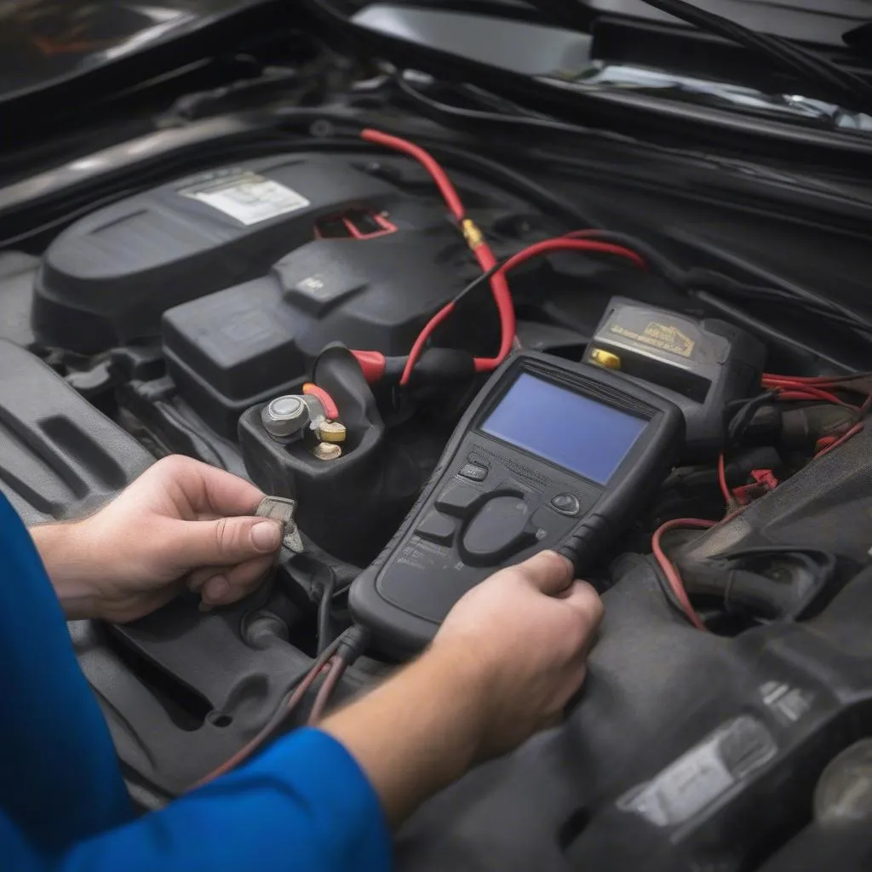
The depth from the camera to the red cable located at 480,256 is 3.9 ft.
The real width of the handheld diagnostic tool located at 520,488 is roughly 0.5 ft.
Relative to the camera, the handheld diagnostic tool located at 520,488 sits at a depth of 3.2 ft.
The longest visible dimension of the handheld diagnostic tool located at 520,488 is 0.9 ft.
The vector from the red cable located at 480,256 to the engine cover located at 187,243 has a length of 0.9 ft.
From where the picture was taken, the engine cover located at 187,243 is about 4.0 ft away.
